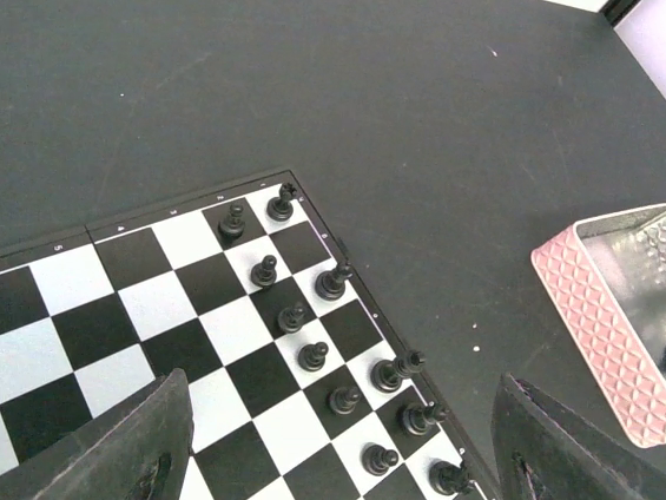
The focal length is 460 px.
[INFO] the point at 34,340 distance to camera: 226 millimetres
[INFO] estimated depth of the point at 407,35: 497 millimetres
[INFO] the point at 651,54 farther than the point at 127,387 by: 475 millimetres
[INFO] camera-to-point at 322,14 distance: 463 millimetres
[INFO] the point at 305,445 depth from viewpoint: 245 millimetres
